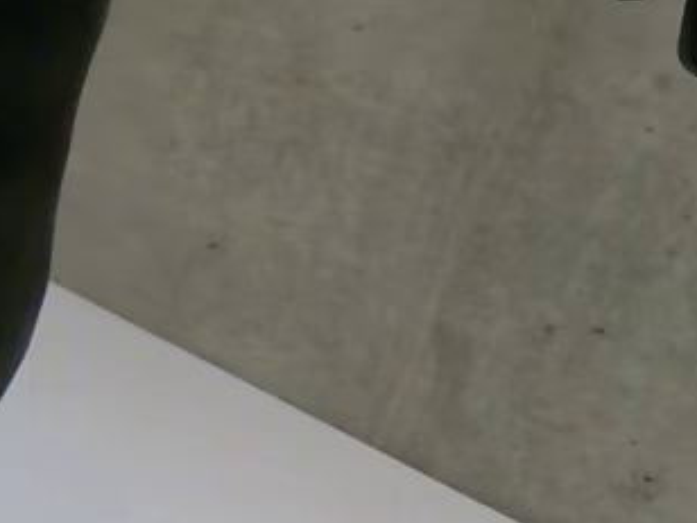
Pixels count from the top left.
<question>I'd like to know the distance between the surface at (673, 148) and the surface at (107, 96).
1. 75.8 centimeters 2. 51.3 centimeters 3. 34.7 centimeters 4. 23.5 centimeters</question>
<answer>2</answer>
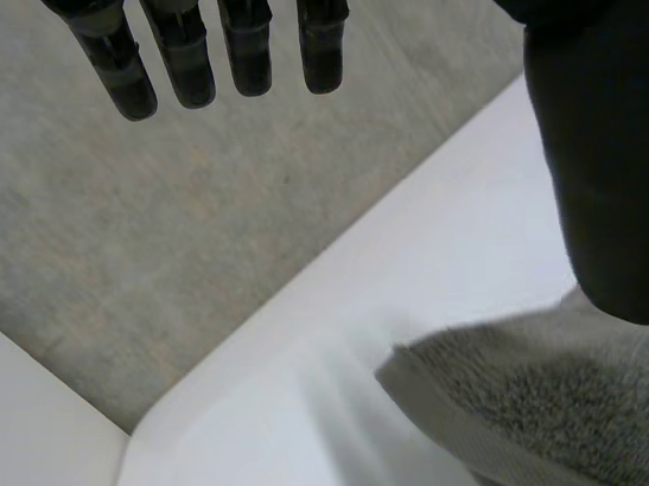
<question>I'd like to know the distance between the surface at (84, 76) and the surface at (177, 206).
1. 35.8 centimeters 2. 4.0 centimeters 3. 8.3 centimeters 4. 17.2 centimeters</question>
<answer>4</answer>
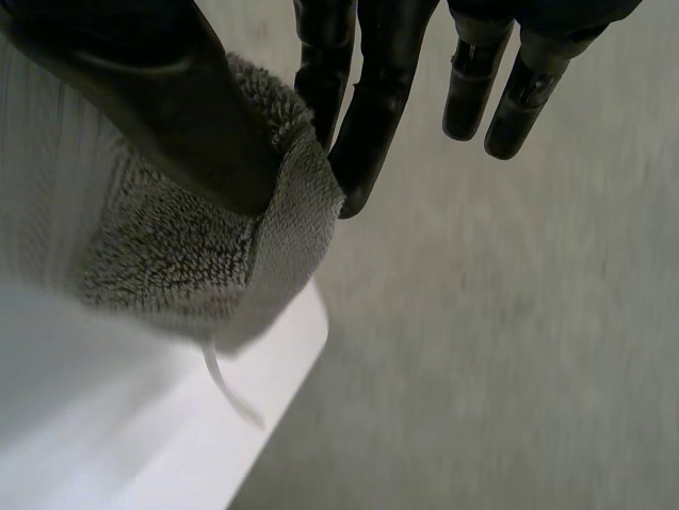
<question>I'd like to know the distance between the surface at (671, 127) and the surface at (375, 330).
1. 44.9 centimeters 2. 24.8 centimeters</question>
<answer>1</answer>
